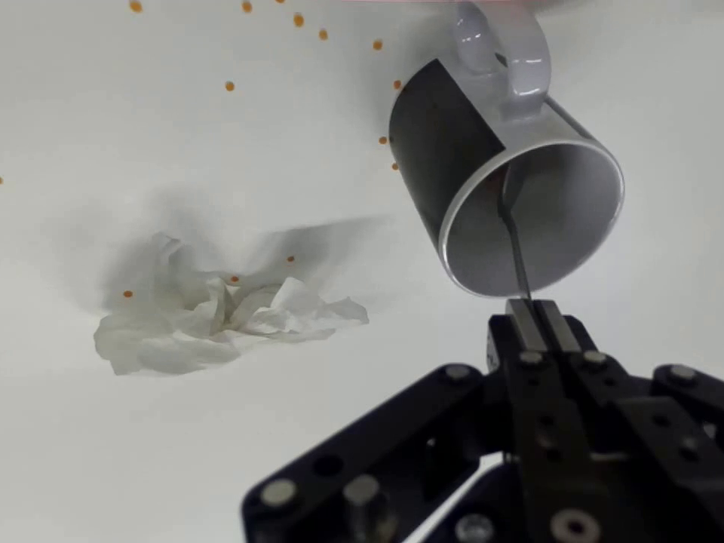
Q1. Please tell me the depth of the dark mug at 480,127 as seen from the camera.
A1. Around 8.3 in

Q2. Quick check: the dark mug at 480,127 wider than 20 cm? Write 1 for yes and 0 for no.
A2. 0

